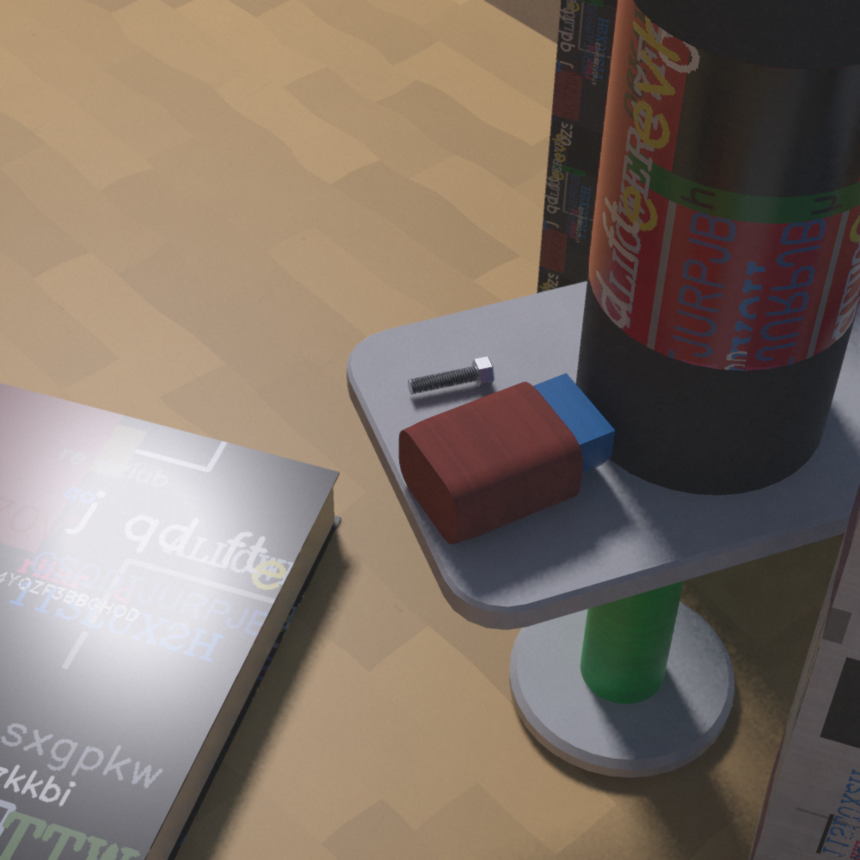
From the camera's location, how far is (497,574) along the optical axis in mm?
362

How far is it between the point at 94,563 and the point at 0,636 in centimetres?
3.5

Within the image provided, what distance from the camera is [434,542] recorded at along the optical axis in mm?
368

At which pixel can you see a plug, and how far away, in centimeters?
(503, 456), 36.0 centimeters

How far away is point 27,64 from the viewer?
2.289 feet

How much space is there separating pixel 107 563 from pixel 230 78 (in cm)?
27.9

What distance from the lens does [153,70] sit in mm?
696

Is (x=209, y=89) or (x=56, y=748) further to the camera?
(x=209, y=89)

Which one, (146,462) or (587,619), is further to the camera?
(146,462)

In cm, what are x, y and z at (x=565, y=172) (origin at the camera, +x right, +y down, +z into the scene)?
(4.0, -7.7, 49.4)

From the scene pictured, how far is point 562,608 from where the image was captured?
361 millimetres

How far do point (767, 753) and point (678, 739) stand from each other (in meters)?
0.027

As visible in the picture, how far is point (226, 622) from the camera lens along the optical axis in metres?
0.472

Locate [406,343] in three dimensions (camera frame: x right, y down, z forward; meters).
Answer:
(-0.006, -0.021, 0.412)

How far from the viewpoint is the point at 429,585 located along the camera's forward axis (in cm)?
51.1

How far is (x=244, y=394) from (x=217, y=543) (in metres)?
0.087

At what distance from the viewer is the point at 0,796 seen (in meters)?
0.432

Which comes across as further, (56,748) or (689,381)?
(56,748)
